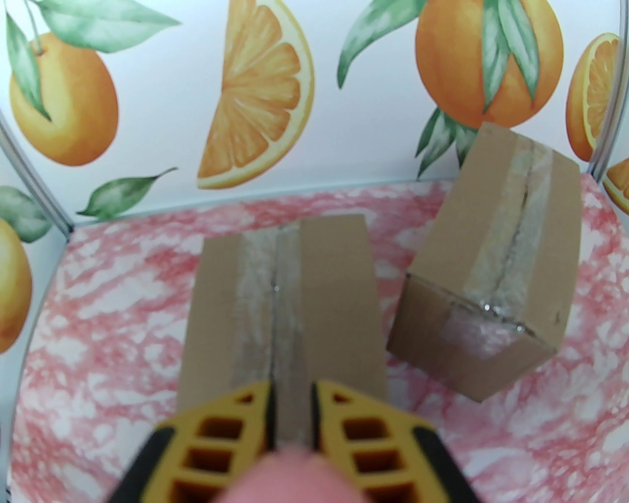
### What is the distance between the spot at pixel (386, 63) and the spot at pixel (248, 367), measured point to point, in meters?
Approx. 0.39 m.

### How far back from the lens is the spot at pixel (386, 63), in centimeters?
Approx. 38 cm.

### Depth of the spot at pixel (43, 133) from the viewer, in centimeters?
Approx. 45 cm.

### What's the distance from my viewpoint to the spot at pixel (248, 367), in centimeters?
Approx. 18 cm.

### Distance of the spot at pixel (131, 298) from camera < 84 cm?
Yes.

